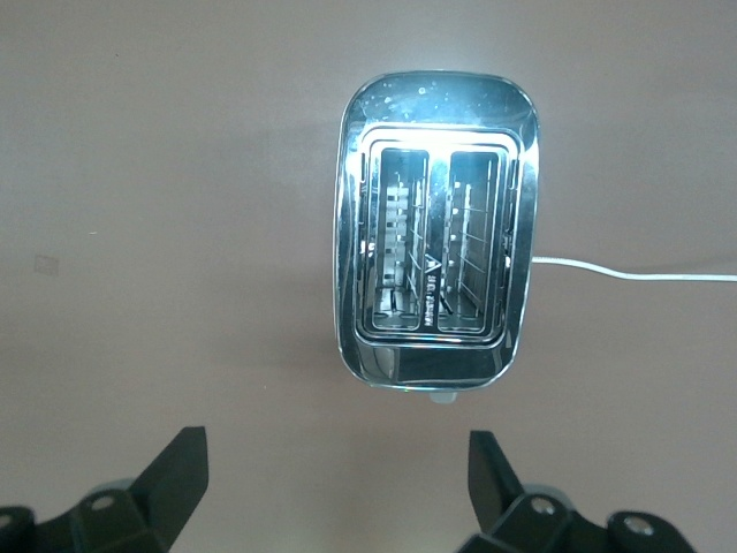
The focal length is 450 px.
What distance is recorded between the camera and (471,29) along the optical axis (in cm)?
48.4

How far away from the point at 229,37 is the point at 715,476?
2.629ft

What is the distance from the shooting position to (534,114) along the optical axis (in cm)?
32.4

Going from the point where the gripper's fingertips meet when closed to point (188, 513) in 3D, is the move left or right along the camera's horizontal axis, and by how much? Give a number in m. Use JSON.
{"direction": "left", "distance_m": 0.045}

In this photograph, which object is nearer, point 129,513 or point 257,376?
point 129,513

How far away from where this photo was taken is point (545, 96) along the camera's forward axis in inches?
19.48

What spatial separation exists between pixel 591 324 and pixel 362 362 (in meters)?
0.327

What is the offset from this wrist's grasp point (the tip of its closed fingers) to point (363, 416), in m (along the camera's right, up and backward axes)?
(0.000, -0.116, -0.402)

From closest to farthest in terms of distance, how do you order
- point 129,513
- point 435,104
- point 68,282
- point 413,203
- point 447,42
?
point 129,513
point 435,104
point 413,203
point 447,42
point 68,282

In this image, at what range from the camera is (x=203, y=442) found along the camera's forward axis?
0.156 meters

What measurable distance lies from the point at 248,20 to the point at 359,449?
527mm

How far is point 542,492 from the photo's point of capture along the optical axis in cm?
58.1

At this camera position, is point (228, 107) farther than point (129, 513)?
Yes

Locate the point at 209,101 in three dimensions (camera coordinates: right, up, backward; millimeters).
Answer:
(-184, 200, -502)

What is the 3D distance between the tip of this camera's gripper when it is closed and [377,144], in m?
0.232

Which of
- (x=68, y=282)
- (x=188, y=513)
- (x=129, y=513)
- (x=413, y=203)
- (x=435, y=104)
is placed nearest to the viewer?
(x=129, y=513)

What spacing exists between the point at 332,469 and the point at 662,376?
1.422ft

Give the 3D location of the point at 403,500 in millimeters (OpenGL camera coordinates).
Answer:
(42, -294, -586)

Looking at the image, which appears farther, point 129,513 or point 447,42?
point 447,42

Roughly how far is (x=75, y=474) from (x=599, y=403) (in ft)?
2.257

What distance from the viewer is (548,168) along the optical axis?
1.668 ft

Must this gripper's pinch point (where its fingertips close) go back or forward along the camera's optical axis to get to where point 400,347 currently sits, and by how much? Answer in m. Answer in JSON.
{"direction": "forward", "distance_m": 0.196}

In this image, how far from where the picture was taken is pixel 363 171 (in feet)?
1.100

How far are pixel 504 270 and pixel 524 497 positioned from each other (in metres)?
0.255

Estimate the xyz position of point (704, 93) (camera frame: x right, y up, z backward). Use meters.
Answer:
(0.370, 0.205, -0.491)

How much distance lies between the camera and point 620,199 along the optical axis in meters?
0.513

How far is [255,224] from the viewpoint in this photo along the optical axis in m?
0.525
